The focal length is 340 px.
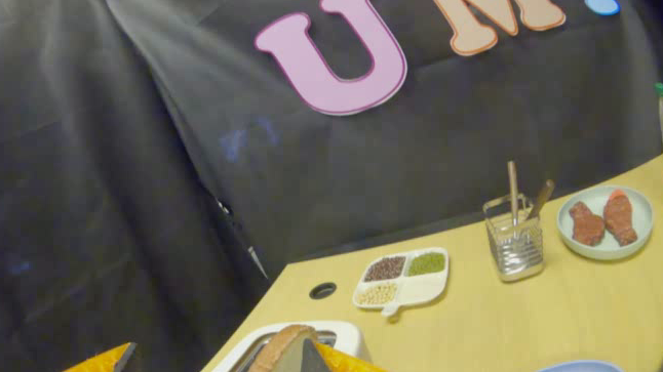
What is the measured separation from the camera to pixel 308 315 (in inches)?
22.63

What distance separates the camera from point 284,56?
80.2 cm

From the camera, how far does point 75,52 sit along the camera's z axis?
63.5 centimetres

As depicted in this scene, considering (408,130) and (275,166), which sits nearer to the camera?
(408,130)

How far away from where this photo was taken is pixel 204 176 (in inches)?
35.49

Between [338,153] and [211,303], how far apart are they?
55.7cm

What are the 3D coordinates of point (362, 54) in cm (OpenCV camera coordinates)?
(9.5, -35.7, 75.6)

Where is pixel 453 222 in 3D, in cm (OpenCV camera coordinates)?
(30.7, 9.4, 79.7)

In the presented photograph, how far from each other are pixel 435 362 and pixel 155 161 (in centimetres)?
78.3

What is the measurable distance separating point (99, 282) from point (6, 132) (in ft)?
1.42

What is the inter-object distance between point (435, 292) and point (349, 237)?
0.42 metres

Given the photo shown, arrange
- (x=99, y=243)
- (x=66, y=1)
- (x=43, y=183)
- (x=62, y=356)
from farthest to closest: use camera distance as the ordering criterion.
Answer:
(x=66, y=1), (x=99, y=243), (x=43, y=183), (x=62, y=356)

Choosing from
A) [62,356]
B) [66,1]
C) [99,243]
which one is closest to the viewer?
[62,356]

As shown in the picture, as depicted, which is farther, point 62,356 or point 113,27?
point 113,27

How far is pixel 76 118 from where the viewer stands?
60.2 cm

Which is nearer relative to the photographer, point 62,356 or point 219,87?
point 62,356

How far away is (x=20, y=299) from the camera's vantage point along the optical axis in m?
0.38

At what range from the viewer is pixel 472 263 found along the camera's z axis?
55.5 cm

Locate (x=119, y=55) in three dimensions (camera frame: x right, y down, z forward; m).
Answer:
(-0.563, -0.455, 0.758)

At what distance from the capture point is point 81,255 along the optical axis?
0.53m

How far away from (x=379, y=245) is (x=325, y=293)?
252 mm

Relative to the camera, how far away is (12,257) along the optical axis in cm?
39.4

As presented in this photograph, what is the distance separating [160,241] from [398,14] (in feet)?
2.80
